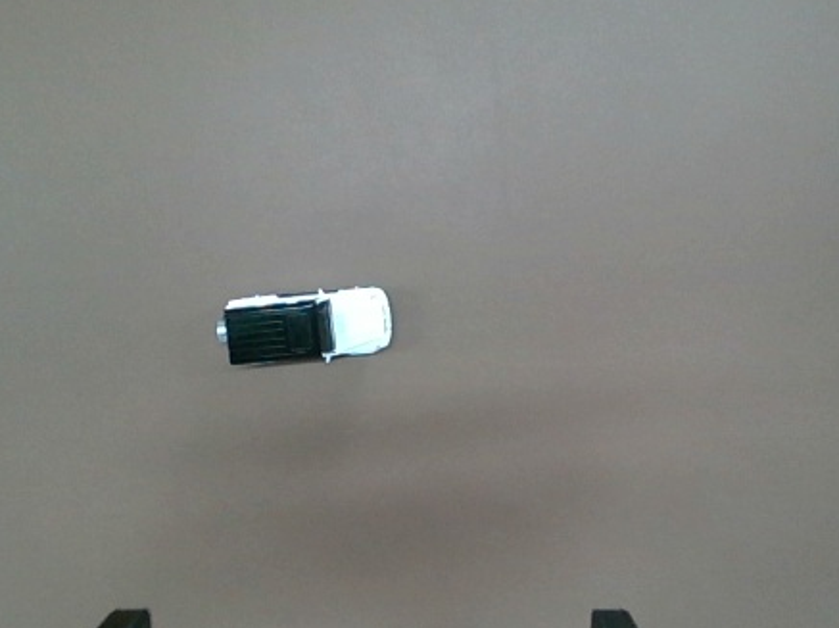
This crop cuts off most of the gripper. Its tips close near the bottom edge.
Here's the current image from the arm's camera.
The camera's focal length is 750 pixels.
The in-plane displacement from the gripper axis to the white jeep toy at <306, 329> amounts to 7.6 cm to the left and 3.6 cm up.
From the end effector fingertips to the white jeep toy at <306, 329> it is 40.7 cm.
